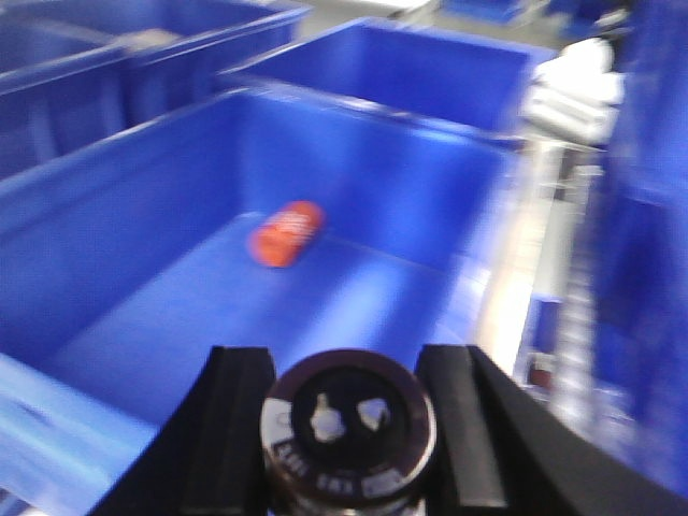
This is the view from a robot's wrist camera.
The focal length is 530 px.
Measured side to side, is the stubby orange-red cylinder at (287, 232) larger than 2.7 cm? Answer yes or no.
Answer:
yes
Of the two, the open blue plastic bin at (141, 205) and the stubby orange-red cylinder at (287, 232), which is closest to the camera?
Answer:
The closer one is the open blue plastic bin.
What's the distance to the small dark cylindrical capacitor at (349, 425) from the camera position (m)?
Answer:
Estimated at 0.086 m.
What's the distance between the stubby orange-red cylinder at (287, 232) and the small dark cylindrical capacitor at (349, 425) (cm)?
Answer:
The distance is about 47.7 cm.
